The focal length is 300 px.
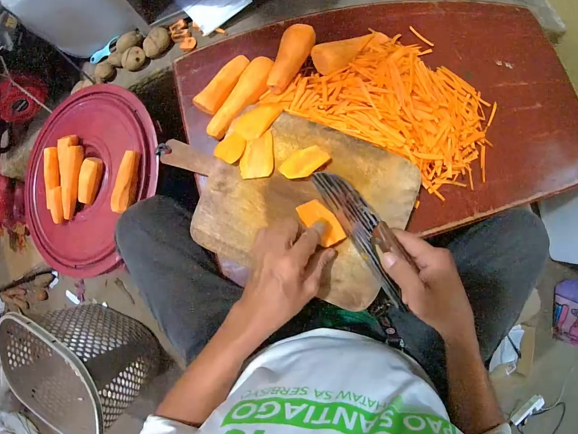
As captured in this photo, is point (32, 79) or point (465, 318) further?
point (32, 79)

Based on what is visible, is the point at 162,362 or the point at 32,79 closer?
the point at 32,79

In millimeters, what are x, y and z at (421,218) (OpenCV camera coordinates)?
(200, -1, 427)

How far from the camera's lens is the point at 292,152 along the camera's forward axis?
431 mm

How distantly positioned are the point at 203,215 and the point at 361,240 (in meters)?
0.23

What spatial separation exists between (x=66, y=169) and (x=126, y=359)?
522 millimetres

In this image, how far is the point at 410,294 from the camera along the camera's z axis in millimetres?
305

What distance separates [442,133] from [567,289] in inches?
37.21

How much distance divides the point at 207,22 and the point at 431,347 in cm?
77.6

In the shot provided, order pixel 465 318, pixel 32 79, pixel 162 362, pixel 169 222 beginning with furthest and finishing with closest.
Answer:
pixel 162 362 > pixel 32 79 > pixel 169 222 > pixel 465 318

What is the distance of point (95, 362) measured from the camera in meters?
0.56

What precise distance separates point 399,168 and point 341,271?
0.558 feet

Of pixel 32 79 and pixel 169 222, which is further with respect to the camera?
pixel 32 79

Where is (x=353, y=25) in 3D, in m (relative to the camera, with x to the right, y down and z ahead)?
(0.124, -0.374, 0.488)

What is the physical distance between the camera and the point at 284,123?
43.5cm

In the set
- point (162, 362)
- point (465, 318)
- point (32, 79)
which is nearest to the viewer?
point (465, 318)

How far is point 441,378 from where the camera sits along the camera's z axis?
362mm

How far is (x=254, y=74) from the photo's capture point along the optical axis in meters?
0.44

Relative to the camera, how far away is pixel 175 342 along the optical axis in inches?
16.48

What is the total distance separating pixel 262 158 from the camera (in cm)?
42.8

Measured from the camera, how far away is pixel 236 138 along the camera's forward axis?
1.431 feet

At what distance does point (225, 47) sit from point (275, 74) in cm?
13.4

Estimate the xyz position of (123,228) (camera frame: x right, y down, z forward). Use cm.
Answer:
(-27.2, 1.4, 44.3)
